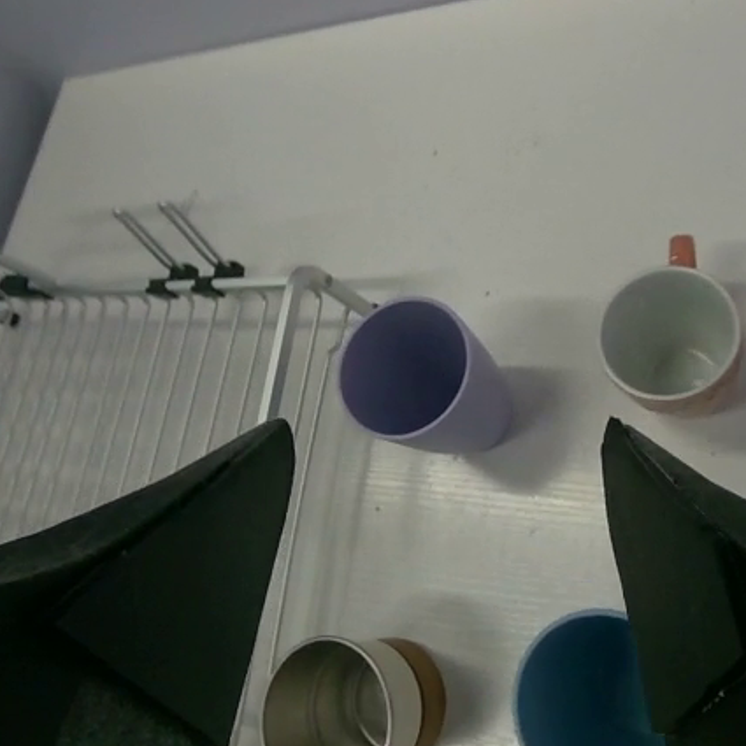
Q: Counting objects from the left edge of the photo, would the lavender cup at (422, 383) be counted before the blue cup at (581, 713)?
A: yes
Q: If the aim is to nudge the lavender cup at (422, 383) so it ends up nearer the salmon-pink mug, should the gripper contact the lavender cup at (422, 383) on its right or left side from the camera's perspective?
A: left
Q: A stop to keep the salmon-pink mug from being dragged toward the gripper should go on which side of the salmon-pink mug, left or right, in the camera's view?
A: left
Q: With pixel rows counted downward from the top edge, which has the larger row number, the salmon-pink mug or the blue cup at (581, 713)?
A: the blue cup
